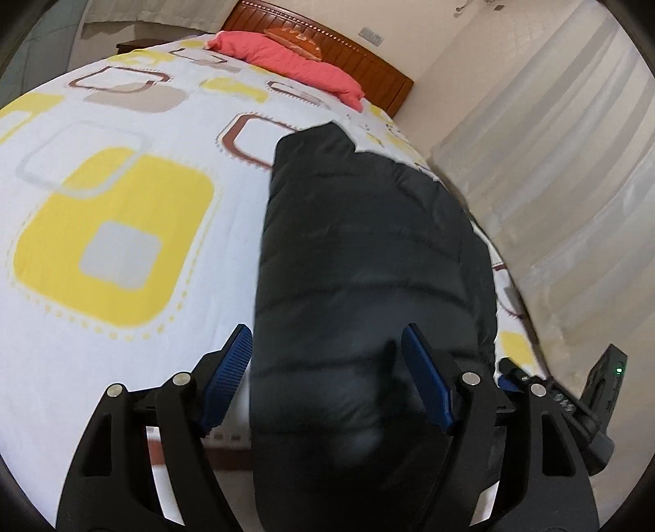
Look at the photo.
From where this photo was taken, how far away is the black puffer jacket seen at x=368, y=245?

About 16.9 cm.

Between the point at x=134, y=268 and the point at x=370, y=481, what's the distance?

About 20.9 cm.

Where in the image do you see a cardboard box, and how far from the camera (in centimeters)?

Not found.

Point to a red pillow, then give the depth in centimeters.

x=295, y=69, 93.5 cm

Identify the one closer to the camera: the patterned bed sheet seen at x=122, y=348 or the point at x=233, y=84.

The patterned bed sheet seen at x=122, y=348.

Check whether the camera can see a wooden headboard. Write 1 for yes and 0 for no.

1

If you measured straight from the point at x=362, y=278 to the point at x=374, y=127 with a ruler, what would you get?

About 111.4 cm.

